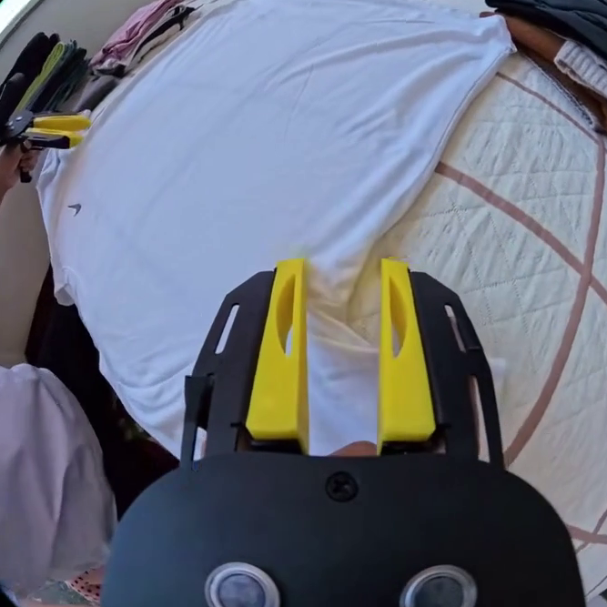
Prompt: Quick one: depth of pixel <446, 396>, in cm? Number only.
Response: 6.1

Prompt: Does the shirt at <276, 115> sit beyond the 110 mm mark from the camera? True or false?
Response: true

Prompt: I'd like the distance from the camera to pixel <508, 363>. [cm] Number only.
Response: 12.9

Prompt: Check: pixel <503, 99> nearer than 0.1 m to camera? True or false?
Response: false

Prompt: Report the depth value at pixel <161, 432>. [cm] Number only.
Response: 20.1

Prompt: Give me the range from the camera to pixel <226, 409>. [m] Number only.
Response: 0.069

